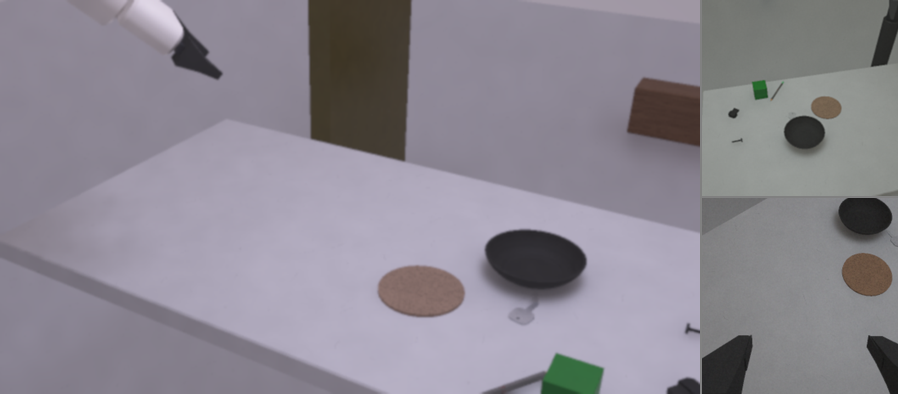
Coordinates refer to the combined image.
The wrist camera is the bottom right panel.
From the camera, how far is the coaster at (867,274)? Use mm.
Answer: 459 mm.
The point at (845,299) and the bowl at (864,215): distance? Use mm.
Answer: 239 mm.
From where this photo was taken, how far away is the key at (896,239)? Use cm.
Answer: 50.5 cm.
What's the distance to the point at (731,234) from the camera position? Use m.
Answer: 0.495 m.
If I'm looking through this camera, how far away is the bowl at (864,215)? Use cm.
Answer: 53.3 cm.
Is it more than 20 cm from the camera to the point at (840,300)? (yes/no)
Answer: Yes.
